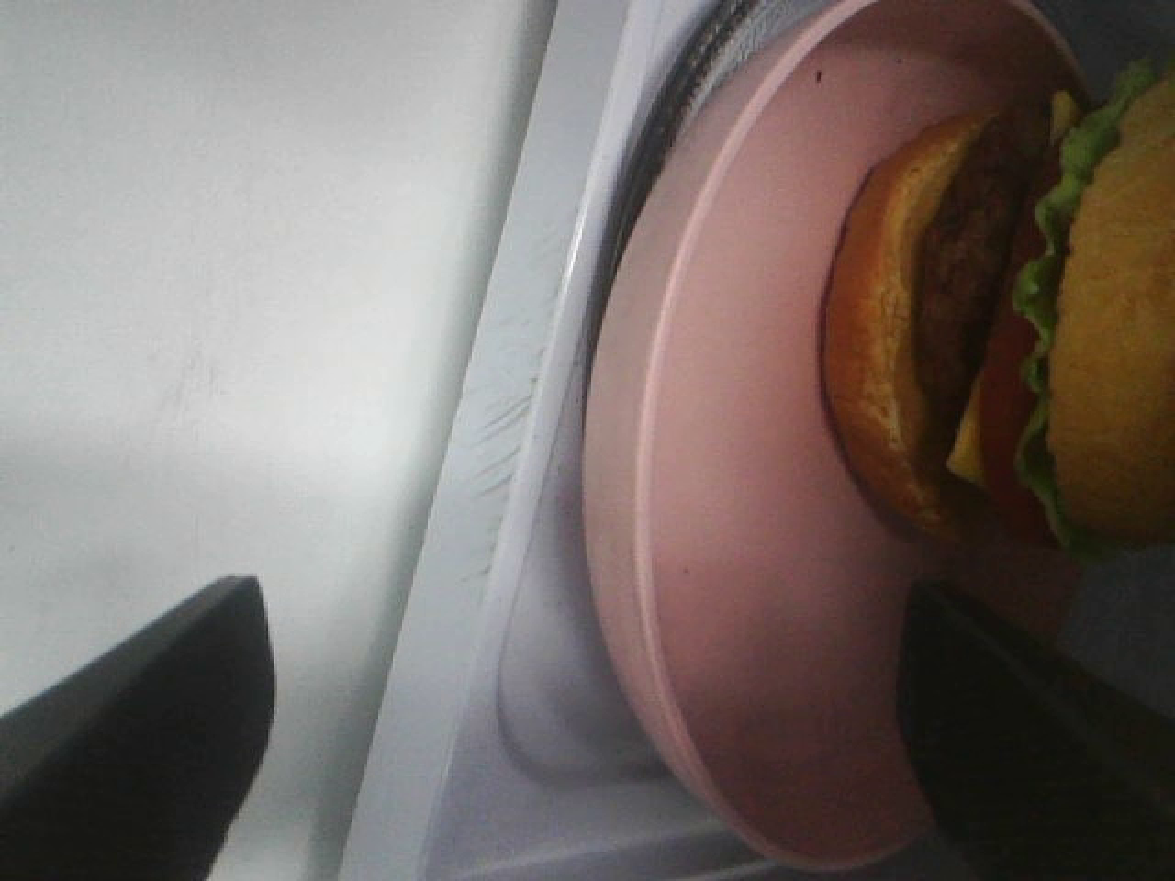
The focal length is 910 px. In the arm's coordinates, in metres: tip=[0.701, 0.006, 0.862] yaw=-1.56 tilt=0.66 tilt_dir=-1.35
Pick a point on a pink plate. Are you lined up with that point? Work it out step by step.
Pink plate: pixel (753, 579)
Spot straight below the gripper: (285, 454)
Error right in the image ≈ 0.096 m
Error up in the image ≈ -0.036 m
Image right, in the arm's axes = (cos(yaw), sin(yaw)) = (cos(-1.56), sin(-1.56)) = (0.011, -1.000)
Image up, in the arm's axes = (-sin(yaw), cos(yaw)) = (1.000, 0.011)
Move = error right × image right + error up × image up = 0.096 × (0.011, -1.000) + (-0.036) × (1.000, 0.011) = (-0.035, -0.096) m
Goal = tip + move = (0.701, 0.006) + (-0.035, -0.096) = (0.666, -0.090) m
Length of the move = √((-0.035)² + (-0.096)²) = 0.102 m
Lined up (within 0.02 m)? 0.102 ≥ 0.02, so no
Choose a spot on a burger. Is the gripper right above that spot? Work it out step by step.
Burger: pixel (997, 356)
Spot straight below the gripper: (285, 454)
Error right in the image ≈ 0.113 m
Error up in the image ≈ 0.025 m
Image right, in the arm's axes = (cos(yaw), sin(yaw)) = (cos(-1.56), sin(-1.56)) = (0.011, -1.000)
Image up, in the arm's axes = (-sin(yaw), cos(yaw)) = (1.000, 0.011)
Move = error right × image right + error up × image up = 0.113 × (0.011, -1.000) + 0.025 × (1.000, 0.011) = (0.026, -0.113) m
Goal = tip + move = (0.701, 0.006) + (0.026, -0.113) = (0.727, -0.107) m
Length of the move = √(0.026² + (-0.113)²) = 0.116 m
Lined up (within 0.02 m)? 0.116 ≥ 0.02, so no
